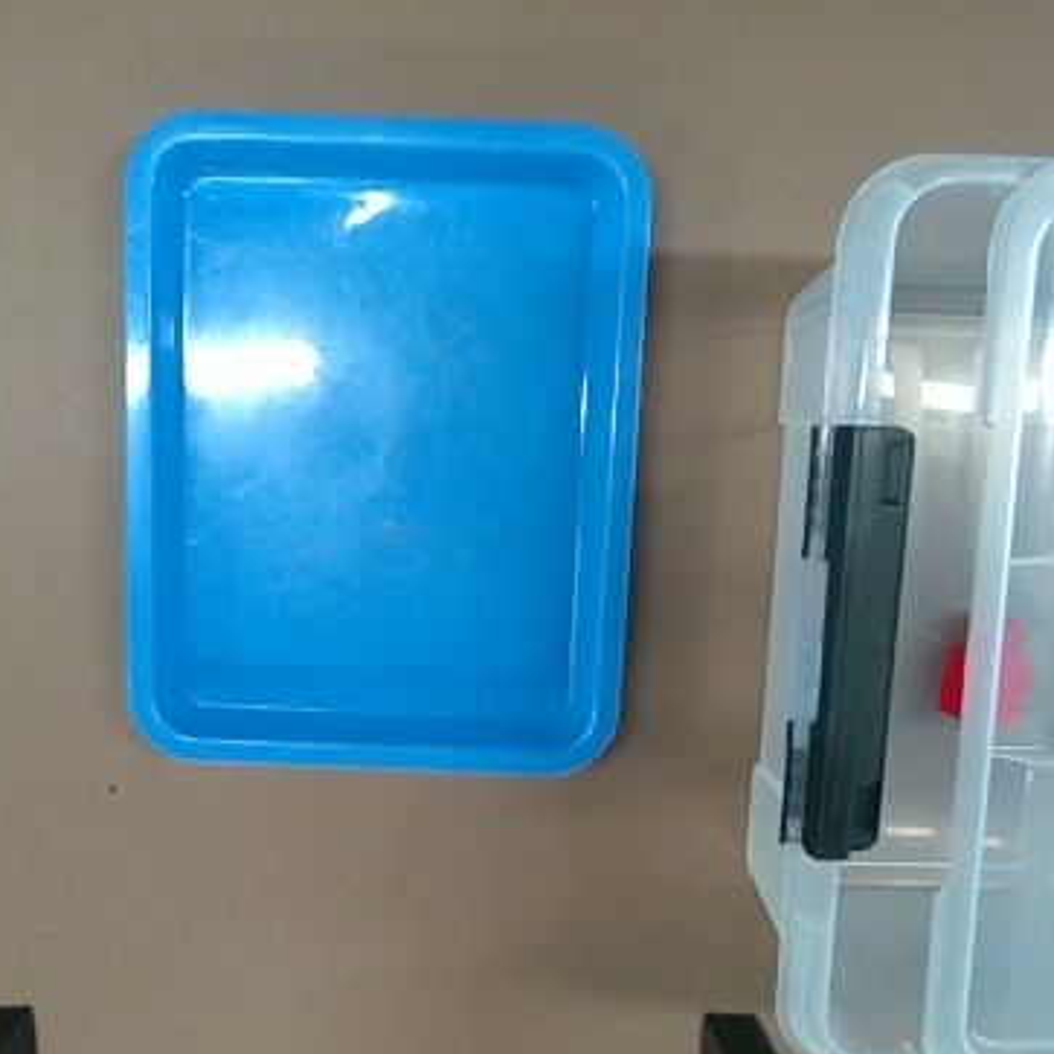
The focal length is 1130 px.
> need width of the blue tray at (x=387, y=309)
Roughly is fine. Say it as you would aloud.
ten inches
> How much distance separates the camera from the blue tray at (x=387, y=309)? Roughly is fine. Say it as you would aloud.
twenty-three inches
